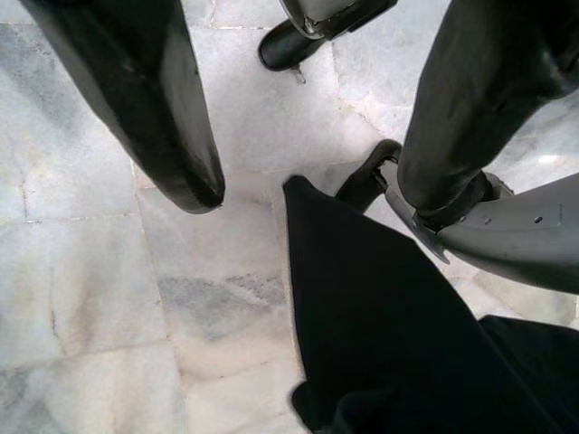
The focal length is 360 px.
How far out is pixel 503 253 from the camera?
0.985 ft

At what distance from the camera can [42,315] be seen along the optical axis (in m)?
0.674

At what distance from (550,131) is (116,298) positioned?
961 mm

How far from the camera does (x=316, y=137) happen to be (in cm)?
66.9

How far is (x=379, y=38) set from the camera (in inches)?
25.42

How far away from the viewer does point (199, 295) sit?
71.6 centimetres

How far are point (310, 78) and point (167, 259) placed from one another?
1.402 ft

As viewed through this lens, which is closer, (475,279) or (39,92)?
(39,92)

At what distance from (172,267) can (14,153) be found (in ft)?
1.063

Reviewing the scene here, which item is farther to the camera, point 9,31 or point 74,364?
point 74,364

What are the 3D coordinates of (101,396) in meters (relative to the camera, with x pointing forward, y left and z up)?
(0.738, 0.393, -0.353)

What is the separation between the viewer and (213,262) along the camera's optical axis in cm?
70.3

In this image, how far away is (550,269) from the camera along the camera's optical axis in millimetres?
259

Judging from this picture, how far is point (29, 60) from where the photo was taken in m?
0.568

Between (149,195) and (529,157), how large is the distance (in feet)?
2.583

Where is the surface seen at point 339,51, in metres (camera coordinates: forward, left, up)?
(0.639, -0.087, 0.311)
